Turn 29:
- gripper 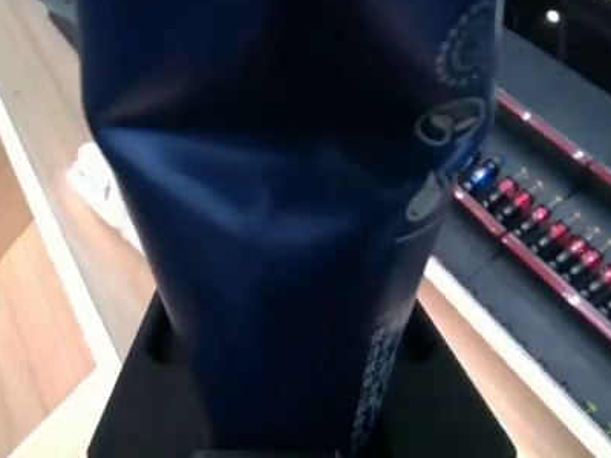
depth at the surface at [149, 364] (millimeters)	79
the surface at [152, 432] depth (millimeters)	70
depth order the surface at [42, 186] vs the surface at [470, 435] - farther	surface at [42, 186]
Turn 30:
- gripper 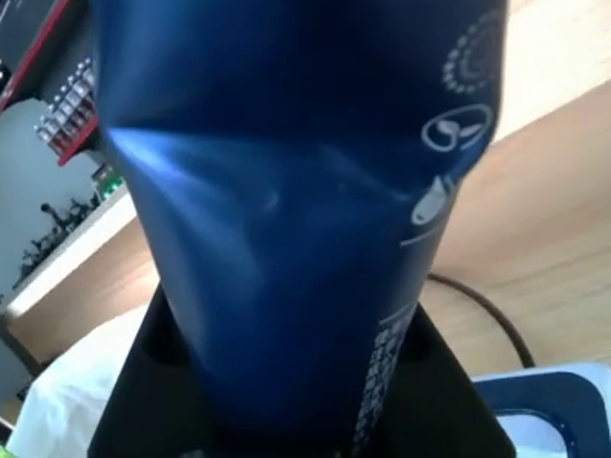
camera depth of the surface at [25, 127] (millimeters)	3704
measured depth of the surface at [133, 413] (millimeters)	72
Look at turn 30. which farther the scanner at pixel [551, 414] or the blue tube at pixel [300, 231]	scanner
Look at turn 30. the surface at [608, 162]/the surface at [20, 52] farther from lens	surface at [20, 52]
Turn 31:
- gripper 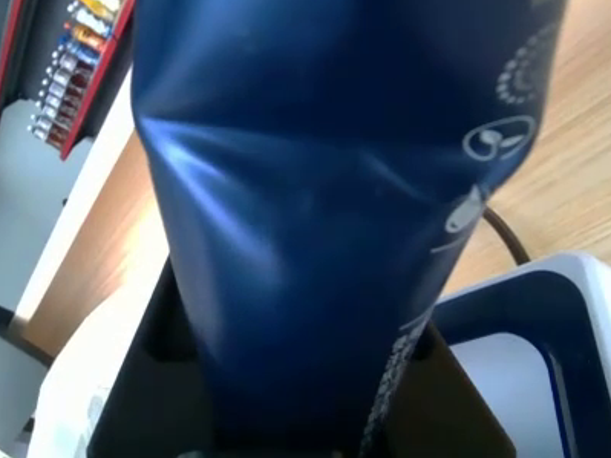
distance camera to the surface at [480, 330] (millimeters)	135
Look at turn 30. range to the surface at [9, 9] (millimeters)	1979
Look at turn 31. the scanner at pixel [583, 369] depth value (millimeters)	114
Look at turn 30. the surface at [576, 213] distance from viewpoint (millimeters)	320
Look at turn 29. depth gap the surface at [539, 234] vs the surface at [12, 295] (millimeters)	1022
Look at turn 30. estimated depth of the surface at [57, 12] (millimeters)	1836
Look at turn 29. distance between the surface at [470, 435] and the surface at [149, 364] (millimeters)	48
